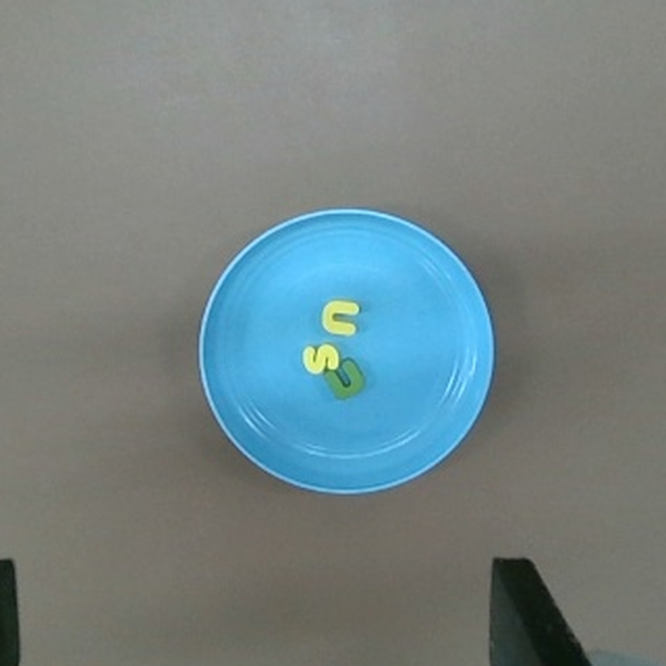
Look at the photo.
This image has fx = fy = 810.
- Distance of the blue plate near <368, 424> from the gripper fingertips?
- 40.5 cm in a straight line.
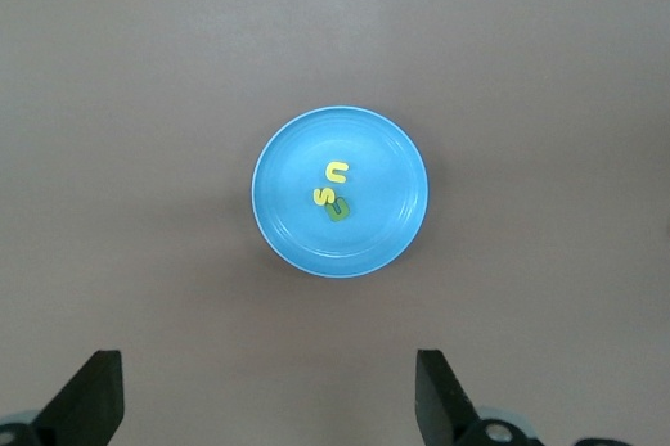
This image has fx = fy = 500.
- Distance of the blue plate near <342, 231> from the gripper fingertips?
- 42.3 cm in a straight line.
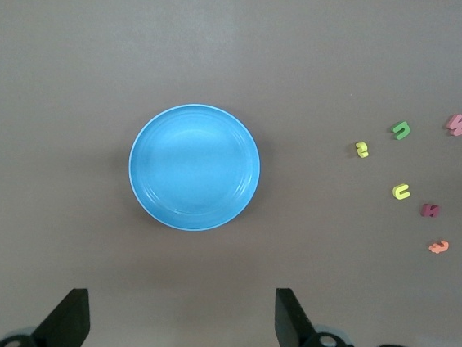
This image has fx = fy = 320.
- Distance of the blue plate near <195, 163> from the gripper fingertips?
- 33.8 cm in a straight line.
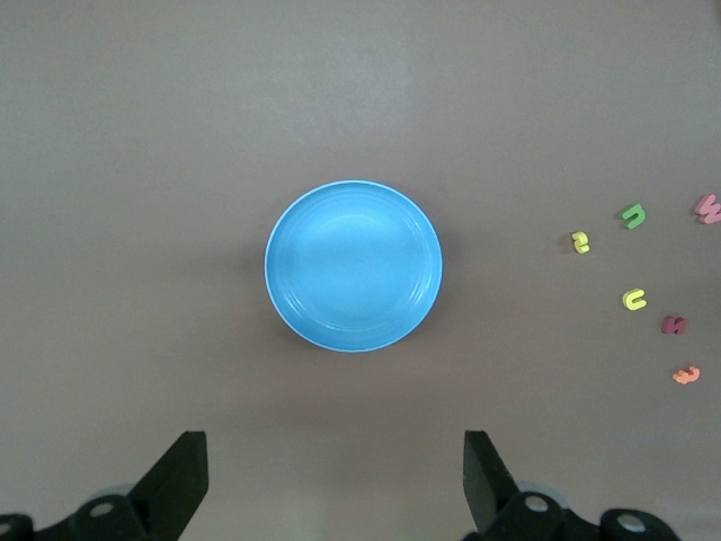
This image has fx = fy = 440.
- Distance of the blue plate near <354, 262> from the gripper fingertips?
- 34.5 cm in a straight line.
